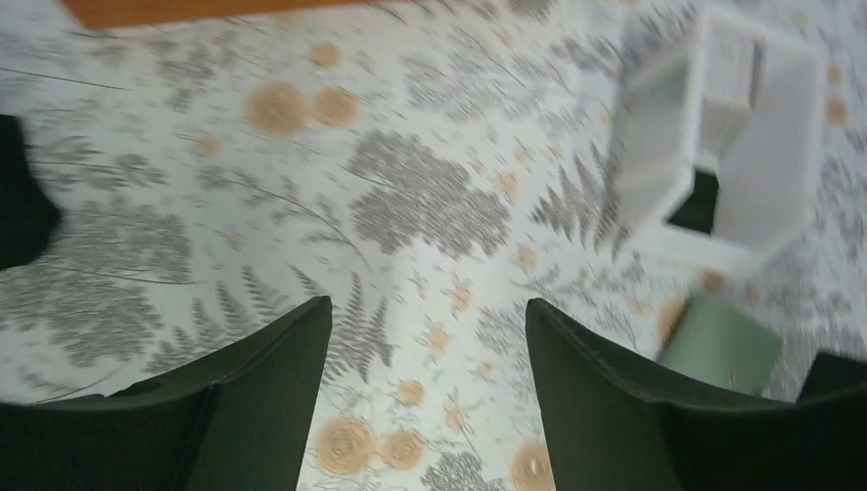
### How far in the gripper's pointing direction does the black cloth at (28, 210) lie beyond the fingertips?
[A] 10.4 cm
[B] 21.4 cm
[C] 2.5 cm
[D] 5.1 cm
[A]

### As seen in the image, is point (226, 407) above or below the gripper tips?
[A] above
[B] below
[B]

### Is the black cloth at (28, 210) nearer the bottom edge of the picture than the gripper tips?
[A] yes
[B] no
[B]

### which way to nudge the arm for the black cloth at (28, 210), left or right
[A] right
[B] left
[B]

